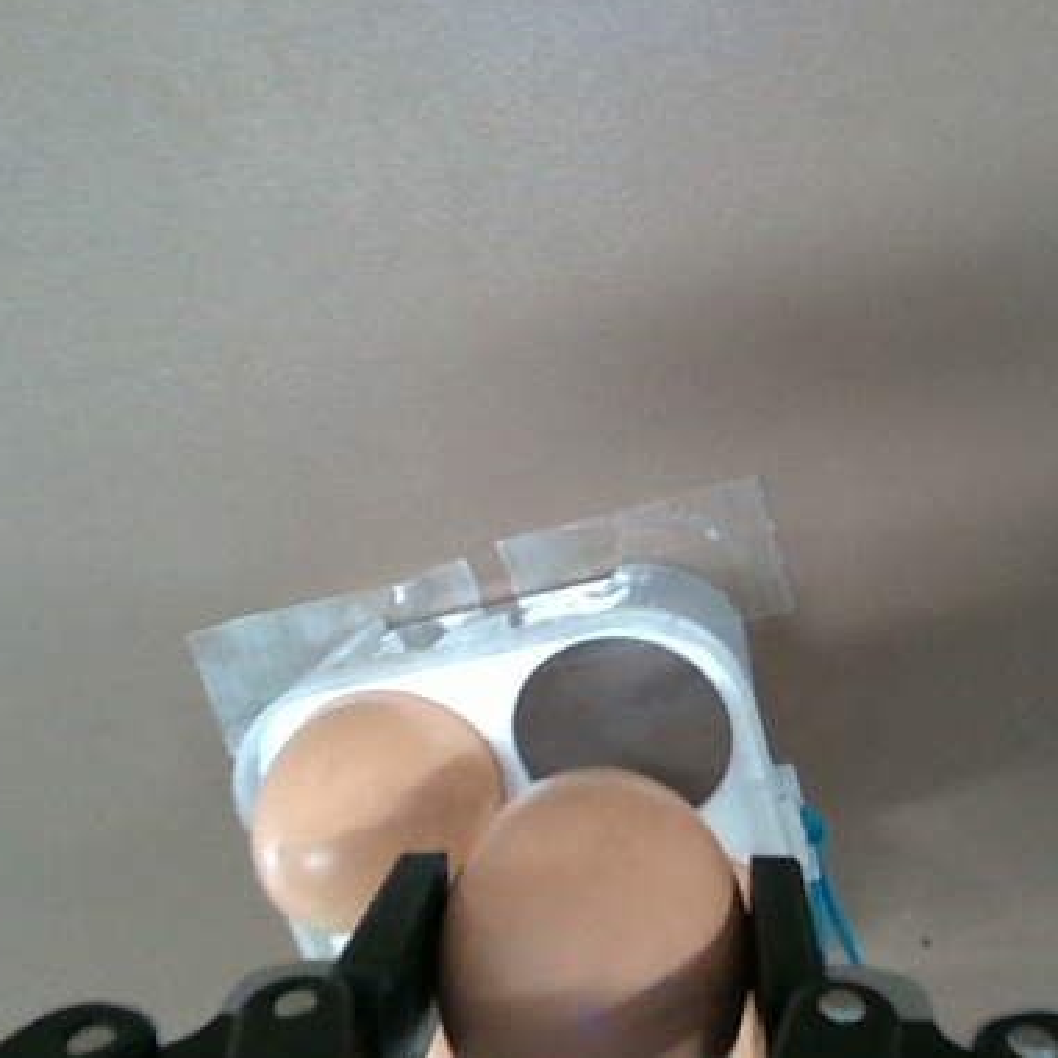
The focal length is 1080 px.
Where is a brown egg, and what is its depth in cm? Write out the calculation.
Location: (384, 776)
Opposite edges: (256, 864), (481, 737)
Size in pixels = √((481 − 256)² + (864 − 737)²) = 258 px
True size ≈ 3.9 cm
Depth = focal length × true size / size in pixels = 1080 × 3.9 / 258 = 16.3 cm
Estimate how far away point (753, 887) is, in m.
0.145
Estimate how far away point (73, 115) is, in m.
0.212
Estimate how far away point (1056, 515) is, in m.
0.218
